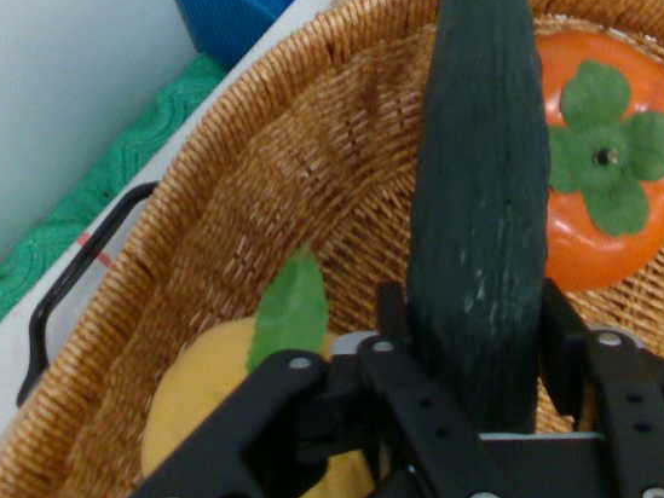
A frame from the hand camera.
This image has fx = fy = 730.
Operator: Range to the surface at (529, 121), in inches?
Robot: Approximately 6 inches
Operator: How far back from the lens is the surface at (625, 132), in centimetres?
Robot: Approximately 24 centimetres
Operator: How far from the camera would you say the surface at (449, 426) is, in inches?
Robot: Approximately 4 inches
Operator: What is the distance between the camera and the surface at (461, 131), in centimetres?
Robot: Approximately 16 centimetres
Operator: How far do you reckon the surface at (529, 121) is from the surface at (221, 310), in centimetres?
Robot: Approximately 14 centimetres
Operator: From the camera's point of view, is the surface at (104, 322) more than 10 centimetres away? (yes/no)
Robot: Yes
